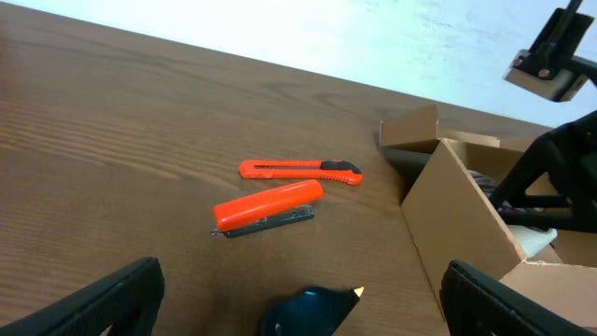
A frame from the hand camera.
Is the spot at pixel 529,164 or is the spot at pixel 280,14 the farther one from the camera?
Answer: That would be the spot at pixel 280,14.
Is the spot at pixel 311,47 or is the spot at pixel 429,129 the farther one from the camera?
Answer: That would be the spot at pixel 311,47.
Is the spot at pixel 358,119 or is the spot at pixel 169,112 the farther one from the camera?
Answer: That would be the spot at pixel 358,119.
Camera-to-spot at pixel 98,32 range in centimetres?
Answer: I'd estimate 52.6 centimeters.
